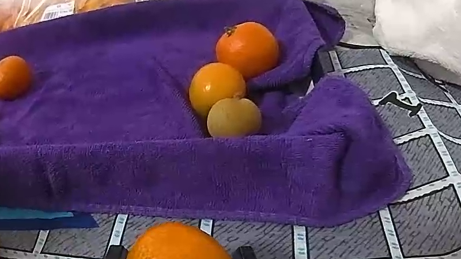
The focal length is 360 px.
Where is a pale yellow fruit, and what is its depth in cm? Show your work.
Pixel: (232, 118)
Edges: (207, 117), (261, 117)
Size in pixels = 261 - 207 = 54 px
Real size: about 2.8 cm
Distance = focal length * real size / size in pixels = 360 * 2.8 / 54 = 18.7 cm
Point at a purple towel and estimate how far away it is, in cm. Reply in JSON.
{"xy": [104, 131], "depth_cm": 22.6}
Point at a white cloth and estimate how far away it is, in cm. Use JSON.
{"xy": [434, 14], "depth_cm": 18.3}
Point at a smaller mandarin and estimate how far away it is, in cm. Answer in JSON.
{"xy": [11, 74], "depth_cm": 27.4}
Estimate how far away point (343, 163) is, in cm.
14.0
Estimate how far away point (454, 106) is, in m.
0.187
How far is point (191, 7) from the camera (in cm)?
29.8
